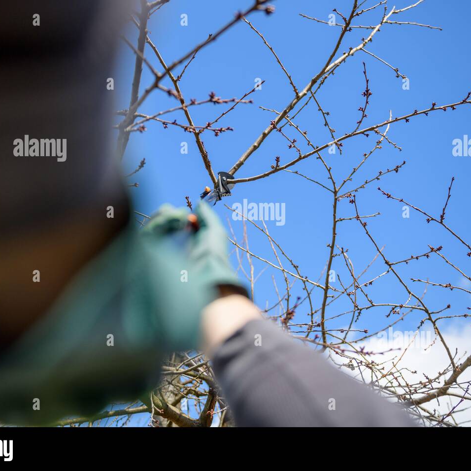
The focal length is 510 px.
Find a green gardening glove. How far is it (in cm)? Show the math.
Pixel: (199, 243)
Edges: (163, 205), (246, 294)
Size in pixels = √((246 - 163)² + (294 - 205)²) = 122 px
True size ≈ 14.2 cm
Depth = focal length · true size / size in pixels = 510 · 14.2 / 122 = 59.4 cm
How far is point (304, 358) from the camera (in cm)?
42.9
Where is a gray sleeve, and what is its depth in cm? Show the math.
Pixel: (292, 385)
Edges: (214, 356), (410, 425)
Size in pixels = √((410 - 214)² + (425 - 356)²) = 208 px
True size ≈ 16.8 cm
Depth = focal length · true size / size in pixels = 510 · 16.8 / 208 = 41.2 cm
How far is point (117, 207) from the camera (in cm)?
58.7
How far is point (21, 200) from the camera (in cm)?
52.6
